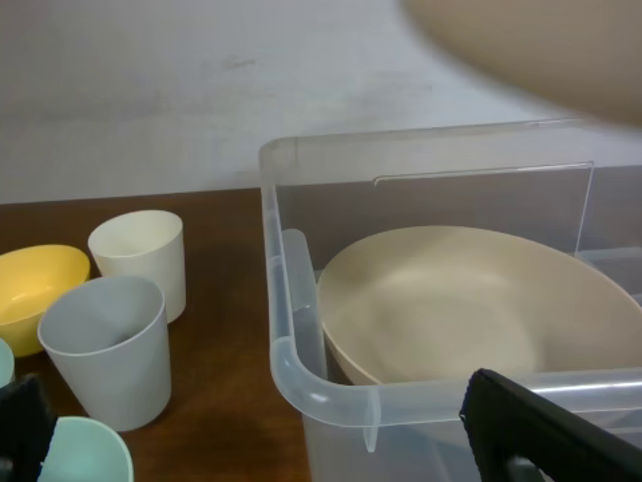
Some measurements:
[request] Looking at this photo directly, which side of the picture is the cup near (x=102, y=328) on, right or left?
[reply] left
[request] With the camera turning leftward, would whatever is at the centre of the current view leave the shot earlier or later than the cup near (x=102, y=328)?
[reply] earlier
